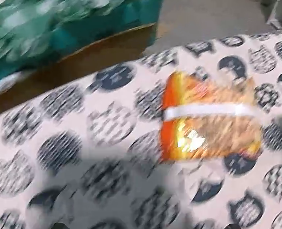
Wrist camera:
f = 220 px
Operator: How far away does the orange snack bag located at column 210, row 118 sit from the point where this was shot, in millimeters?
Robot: 182 mm
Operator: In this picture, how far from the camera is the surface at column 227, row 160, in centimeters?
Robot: 19.9 cm
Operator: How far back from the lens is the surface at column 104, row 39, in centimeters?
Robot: 36.1 cm
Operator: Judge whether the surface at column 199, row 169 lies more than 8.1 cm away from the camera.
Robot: Yes
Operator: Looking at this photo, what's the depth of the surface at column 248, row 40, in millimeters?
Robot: 256 mm
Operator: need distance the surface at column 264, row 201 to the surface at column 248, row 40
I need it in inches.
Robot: 7.8 in
